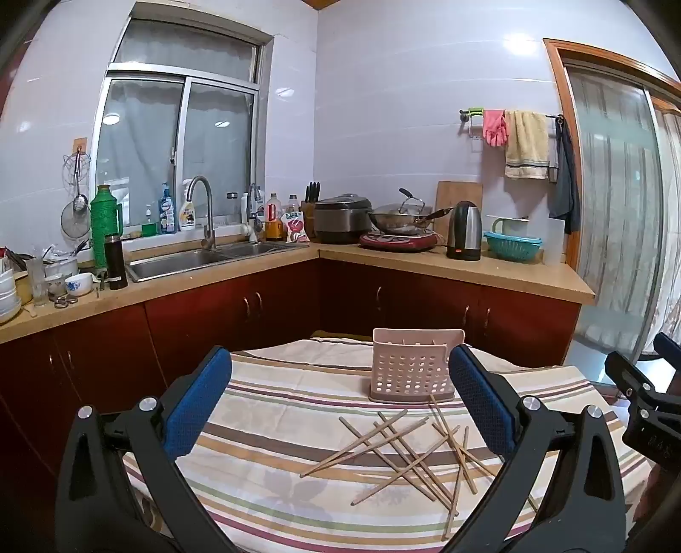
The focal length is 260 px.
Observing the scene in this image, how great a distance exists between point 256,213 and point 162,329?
0.907m

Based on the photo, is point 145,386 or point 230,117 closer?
point 145,386

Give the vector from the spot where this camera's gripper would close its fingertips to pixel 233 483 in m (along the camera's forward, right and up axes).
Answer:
(0.153, -0.165, -0.287)

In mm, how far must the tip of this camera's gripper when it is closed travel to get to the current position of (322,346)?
645

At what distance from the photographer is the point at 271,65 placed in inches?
53.30

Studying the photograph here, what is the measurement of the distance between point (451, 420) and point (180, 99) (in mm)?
1895

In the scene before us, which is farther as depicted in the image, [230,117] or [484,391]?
[230,117]

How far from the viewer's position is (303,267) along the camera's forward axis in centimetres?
114.3

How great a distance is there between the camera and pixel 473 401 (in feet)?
0.288

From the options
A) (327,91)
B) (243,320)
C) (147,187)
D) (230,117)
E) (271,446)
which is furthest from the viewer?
(327,91)

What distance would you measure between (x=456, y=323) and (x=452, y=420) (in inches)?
19.60

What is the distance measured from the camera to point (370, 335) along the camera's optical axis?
3.681 feet

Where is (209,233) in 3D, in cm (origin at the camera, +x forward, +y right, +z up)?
(118.2, -65.7, 20.5)

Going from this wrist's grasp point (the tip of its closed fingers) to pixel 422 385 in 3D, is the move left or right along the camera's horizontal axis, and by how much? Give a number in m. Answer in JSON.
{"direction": "right", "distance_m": 0.161}

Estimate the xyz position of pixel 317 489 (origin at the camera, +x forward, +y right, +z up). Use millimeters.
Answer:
(291, -35, -320)

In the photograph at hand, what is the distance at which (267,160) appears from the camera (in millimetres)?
1541

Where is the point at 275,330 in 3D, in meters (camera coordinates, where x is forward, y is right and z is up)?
(1.056, -0.273, -0.235)

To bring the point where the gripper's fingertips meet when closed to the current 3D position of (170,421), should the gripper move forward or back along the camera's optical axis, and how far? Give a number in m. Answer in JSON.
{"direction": "back", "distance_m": 0.070}

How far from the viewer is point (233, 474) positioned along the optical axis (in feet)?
0.984

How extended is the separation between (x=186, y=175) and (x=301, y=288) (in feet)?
3.313

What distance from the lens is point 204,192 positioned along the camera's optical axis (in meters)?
1.292

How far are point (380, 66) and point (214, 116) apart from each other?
3.805 ft

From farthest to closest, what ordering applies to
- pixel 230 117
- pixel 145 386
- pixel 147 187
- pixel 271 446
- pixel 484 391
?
pixel 230 117 → pixel 147 187 → pixel 145 386 → pixel 271 446 → pixel 484 391

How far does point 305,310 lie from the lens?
1193 mm

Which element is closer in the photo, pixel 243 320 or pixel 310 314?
pixel 243 320

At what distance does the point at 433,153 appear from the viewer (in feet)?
4.327

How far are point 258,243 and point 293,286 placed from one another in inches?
17.64
